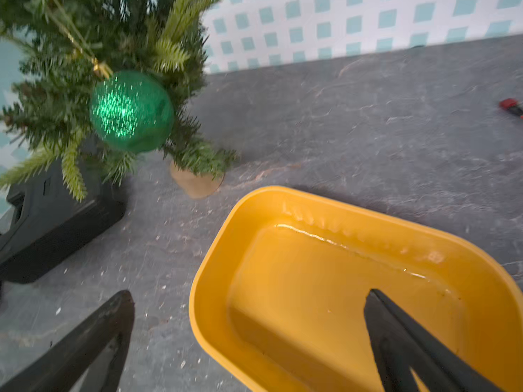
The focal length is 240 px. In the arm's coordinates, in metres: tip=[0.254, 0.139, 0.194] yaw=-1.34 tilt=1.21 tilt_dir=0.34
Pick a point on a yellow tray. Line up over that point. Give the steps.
Yellow tray: at (320, 262)
Spot straight below the gripper: (312, 364)
Offset right in the image ≈ 0.024 m
Offset up in the image ≈ 0.089 m
Image right, in the arm's axes = (cos(yaw), sin(yaw)) = (cos(-1.34), sin(-1.34)) = (0.229, -0.973)
Image up, in the arm's axes = (-sin(yaw), cos(yaw)) = (0.973, 0.229)
Move = offset right × image right + offset up × image up = 0.024 × (0.229, -0.973) + 0.089 × (0.973, 0.229) = (0.092, -0.003) m
Target = tip + move = (0.254, 0.139) + (0.092, -0.003) = (0.346, 0.136) m
Distance to move = √(0.092² + (-0.003)²) = 0.092 m
Lined up already (within 0.02 m)? 0.092 ≥ 0.02, so no
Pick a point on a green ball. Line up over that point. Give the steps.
Green ball: at (132, 111)
Spot straight below the gripper: (312, 364)
Offset right in the image ≈ -0.083 m
Offset up in the image ≈ 0.117 m
Image right, in the arm's axes = (cos(yaw), sin(yaw)) = (cos(-1.34), sin(-1.34)) = (0.229, -0.973)
Image up, in the arm's axes = (-sin(yaw), cos(yaw)) = (0.973, 0.229)
Move = offset right × image right + offset up × image up = -0.083 × (0.229, -0.973) + 0.117 × (0.973, 0.229) = (0.095, 0.108) m
Target = tip + move = (0.254, 0.139) + (0.095, 0.108) = (0.349, 0.247) m
Distance to move = √(0.095² + 0.108²) = 0.144 m
Lined up already (within 0.02 m)? 0.144 ≥ 0.02, so no
